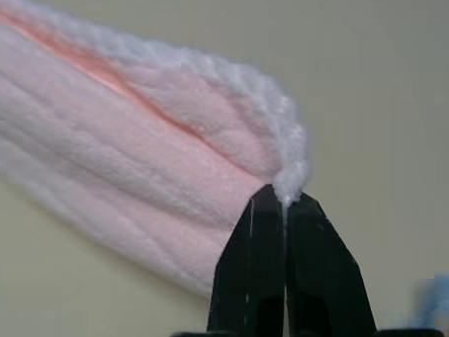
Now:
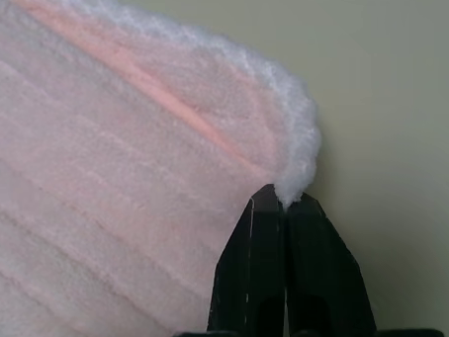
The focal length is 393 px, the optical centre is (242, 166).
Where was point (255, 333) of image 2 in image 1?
on the gripper
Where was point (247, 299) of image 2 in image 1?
on the gripper
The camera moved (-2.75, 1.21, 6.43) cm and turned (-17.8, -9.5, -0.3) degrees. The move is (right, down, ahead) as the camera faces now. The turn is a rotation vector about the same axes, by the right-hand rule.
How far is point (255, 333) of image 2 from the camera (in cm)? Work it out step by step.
Same point in image 1: it moves with the camera, so can't triangulate
Depth ~ 7.3 cm
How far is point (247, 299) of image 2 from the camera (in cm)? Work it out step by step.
Same point in image 1: it moves with the camera, so can't triangulate
Depth ~ 7.9 cm
